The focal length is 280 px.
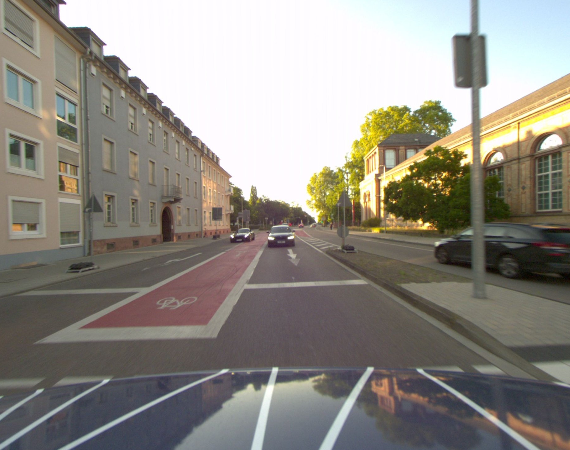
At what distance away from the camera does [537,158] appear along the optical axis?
2244 cm

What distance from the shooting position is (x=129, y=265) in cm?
1256

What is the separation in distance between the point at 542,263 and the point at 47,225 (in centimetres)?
1778

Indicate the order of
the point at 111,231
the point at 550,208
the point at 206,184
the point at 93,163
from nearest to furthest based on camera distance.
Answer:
the point at 93,163 < the point at 111,231 < the point at 550,208 < the point at 206,184

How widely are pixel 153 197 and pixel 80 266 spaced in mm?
11503

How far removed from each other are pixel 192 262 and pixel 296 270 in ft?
19.4

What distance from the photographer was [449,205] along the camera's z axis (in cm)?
2678

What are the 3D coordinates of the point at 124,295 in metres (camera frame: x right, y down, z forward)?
(-4.15, 1.81, 7.08)

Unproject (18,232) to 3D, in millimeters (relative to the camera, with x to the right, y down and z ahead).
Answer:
(-11030, 328, 11253)

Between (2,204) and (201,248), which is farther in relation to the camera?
(201,248)

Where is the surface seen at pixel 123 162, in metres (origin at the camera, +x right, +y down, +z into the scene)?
(-10.96, -4.23, 18.65)

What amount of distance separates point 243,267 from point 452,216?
790 inches

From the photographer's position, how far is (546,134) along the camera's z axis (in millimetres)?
21537

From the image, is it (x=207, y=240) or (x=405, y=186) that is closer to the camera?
(x=405, y=186)

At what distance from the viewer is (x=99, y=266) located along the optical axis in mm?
12361

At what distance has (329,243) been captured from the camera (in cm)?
2271

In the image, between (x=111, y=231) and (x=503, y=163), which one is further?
(x=503, y=163)

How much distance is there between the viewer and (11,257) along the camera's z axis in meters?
10.7

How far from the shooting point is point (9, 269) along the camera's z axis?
1051 cm

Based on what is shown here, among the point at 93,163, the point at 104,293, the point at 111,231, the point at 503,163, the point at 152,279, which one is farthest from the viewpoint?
the point at 503,163

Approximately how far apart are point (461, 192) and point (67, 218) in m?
26.8

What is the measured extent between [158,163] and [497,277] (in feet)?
79.3

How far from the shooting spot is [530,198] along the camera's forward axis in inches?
895
